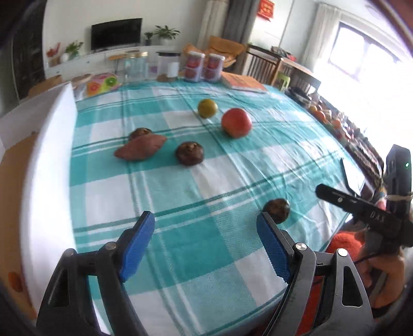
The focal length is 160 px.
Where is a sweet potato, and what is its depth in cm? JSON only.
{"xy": [140, 151], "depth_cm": 22.6}
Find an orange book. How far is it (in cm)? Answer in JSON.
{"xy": [244, 82], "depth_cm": 59.4}
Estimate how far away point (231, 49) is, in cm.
182.8
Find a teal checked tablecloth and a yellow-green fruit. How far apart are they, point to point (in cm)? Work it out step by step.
Teal checked tablecloth: pixel (180, 196), depth ~ 22.5 cm
Yellow-green fruit: pixel (207, 107), depth ~ 34.4 cm
Difference across the image ~ 18.4 cm
Depth difference = 34.4 - 22.5 = 11.9 cm
Total distance = sqrt(difference across the image**2 + depth difference**2) = sqrt(18.4**2 + 11.9**2) = 21.9 cm
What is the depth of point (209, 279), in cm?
15.6
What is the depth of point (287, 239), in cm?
7.9
